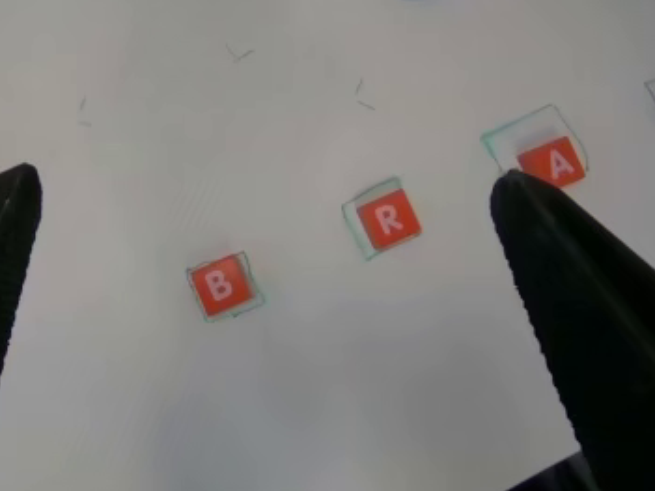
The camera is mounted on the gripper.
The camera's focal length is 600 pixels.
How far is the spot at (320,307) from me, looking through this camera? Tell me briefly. The camera is separated from the spot at (320,307) by 40 centimetres.
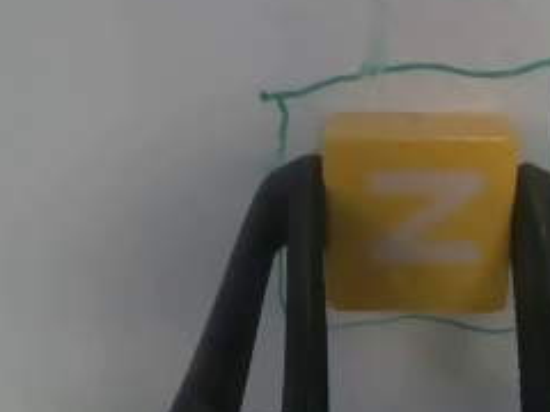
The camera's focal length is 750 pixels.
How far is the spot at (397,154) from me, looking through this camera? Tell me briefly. The camera is separated from the spot at (397,154) by 11 centimetres.
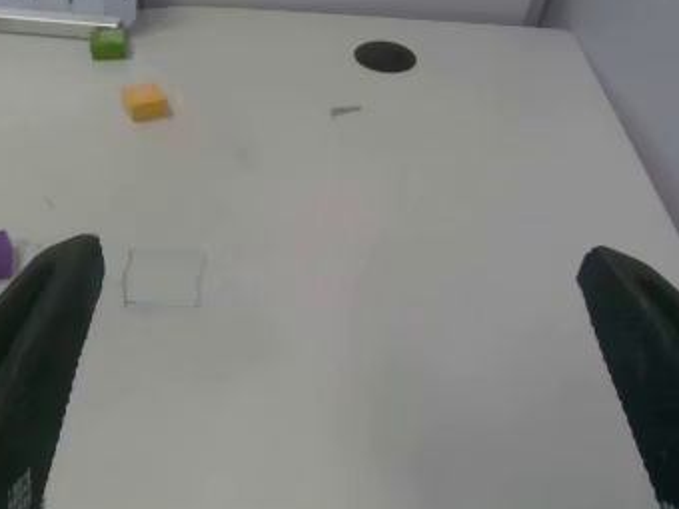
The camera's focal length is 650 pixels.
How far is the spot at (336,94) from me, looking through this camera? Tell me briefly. The camera is separated from the spot at (336,94) by 58 centimetres.
